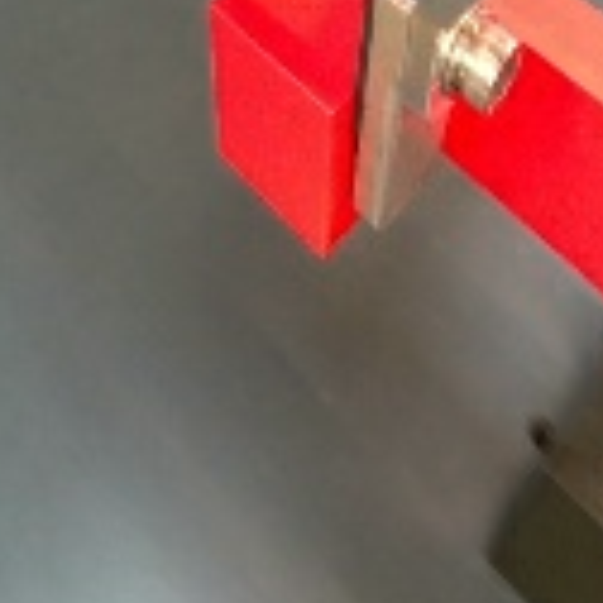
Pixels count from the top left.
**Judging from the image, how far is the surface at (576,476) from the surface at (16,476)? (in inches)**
Taking depth into account, the surface at (576,476) and the surface at (16,476) are 5.4 in apart.

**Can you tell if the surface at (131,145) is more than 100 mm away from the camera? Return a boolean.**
true

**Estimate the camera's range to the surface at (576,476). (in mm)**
Looking through the camera, the surface at (576,476) is about 151 mm away.

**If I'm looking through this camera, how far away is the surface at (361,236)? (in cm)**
The z-distance from the camera to the surface at (361,236) is 22.9 cm.

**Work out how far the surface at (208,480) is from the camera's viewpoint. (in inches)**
The surface at (208,480) appears at a camera distance of 7.8 in.

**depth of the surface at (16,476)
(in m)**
In camera coordinates, the surface at (16,476) has a depth of 0.196 m.

